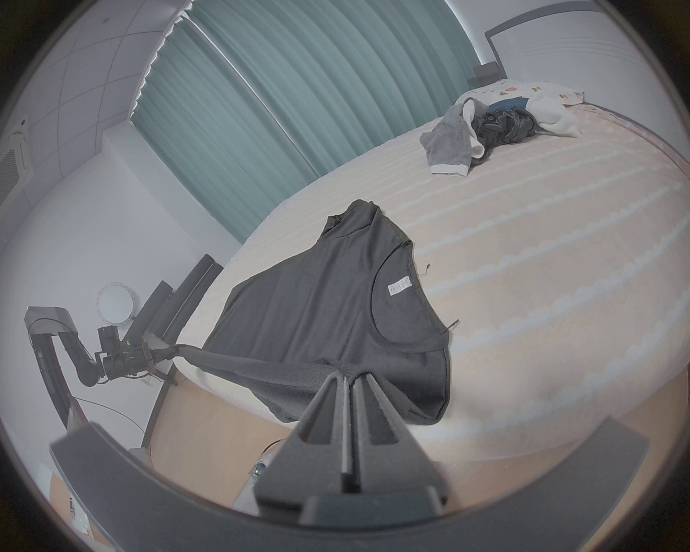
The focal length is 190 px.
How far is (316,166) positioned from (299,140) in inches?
11.10

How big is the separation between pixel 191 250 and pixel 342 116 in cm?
227.8

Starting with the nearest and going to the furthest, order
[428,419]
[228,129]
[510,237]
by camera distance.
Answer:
[428,419]
[510,237]
[228,129]

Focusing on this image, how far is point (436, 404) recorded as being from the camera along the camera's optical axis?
13.1cm

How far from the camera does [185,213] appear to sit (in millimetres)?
1889

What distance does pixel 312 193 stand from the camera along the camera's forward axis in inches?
40.61

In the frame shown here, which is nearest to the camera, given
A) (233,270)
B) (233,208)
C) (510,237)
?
(510,237)

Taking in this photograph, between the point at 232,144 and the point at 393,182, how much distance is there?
190.2 cm

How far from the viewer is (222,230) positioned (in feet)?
7.619

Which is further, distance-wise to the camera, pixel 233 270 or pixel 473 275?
pixel 233 270

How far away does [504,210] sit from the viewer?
0.221 m

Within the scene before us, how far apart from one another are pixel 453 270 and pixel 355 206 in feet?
1.121

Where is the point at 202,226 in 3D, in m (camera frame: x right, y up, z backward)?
(-1.907, 0.663, -2.076)

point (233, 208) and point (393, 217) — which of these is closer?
point (393, 217)

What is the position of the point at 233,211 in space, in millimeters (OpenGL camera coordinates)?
(-1436, 834, -2118)

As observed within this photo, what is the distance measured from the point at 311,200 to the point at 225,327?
2.314ft

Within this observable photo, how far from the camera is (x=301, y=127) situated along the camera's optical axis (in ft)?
4.326

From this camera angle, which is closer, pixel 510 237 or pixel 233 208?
pixel 510 237

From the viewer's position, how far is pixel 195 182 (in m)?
1.799

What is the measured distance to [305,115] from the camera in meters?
1.239

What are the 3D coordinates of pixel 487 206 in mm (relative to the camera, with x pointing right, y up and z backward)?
(231, 112, -246)

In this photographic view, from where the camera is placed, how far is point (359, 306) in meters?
0.261

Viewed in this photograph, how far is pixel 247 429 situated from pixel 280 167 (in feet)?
6.738
